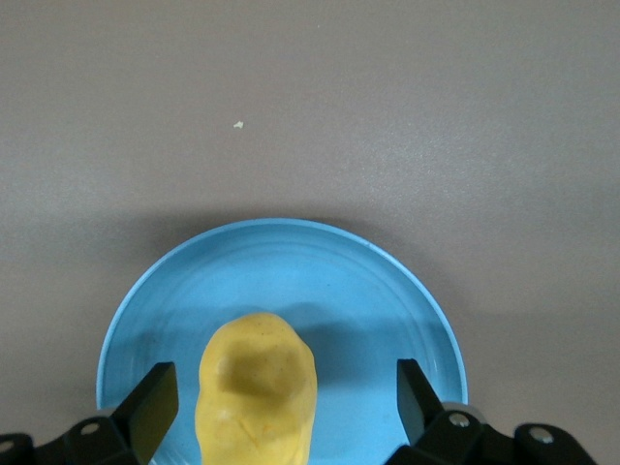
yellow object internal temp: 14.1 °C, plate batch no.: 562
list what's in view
blue plate, yellow lumpy object, black gripper fingers, small white speck, grey surface
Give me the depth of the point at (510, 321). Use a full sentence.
The point at (510, 321) sits 21.1 cm from the camera.
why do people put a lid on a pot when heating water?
The lid traps heat and steam, so the water boils sooner.
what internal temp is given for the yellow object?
The yellow object's internal temp is given as 14.1 °C.
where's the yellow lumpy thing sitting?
on the blue plate
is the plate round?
Yes, its visible edge is a round curve.
